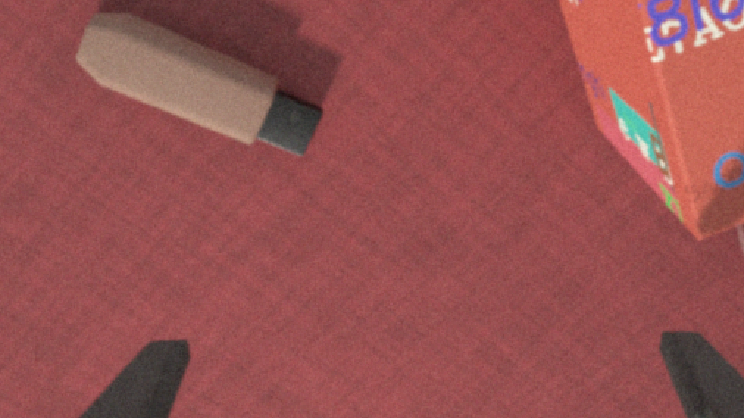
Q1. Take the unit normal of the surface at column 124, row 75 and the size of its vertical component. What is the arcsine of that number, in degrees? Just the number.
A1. 89

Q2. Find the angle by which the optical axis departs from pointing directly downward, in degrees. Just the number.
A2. 27

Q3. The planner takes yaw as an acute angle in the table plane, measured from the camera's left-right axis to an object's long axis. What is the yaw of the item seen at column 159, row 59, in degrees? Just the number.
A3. 25

